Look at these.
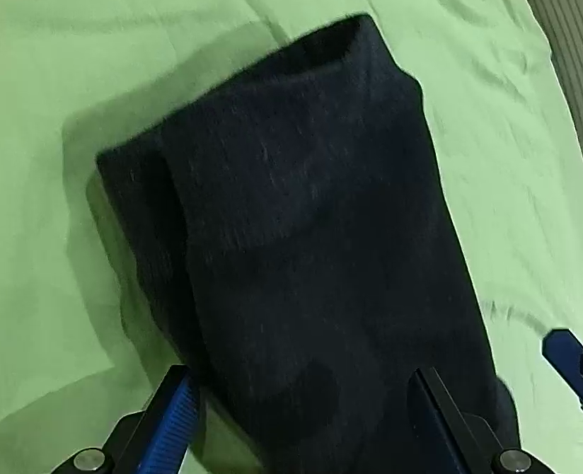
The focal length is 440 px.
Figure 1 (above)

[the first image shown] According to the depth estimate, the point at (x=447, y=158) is 0.252 meters from the camera.
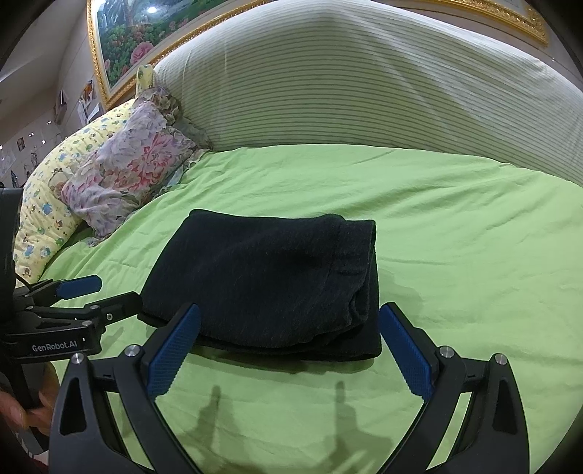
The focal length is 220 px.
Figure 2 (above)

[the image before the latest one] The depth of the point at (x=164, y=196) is 0.115 meters.
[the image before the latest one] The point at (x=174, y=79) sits 0.135 meters from the camera.
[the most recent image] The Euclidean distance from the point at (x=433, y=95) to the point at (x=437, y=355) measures 0.502 meters.
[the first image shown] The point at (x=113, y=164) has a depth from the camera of 0.110 meters.
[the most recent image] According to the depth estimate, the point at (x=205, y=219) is 0.239 meters from the camera.
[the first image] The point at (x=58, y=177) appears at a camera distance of 0.107 meters.
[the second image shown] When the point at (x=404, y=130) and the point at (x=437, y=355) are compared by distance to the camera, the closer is the point at (x=437, y=355).
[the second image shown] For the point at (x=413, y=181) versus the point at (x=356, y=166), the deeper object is the point at (x=356, y=166).
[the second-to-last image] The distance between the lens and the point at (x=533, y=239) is 0.368 meters.
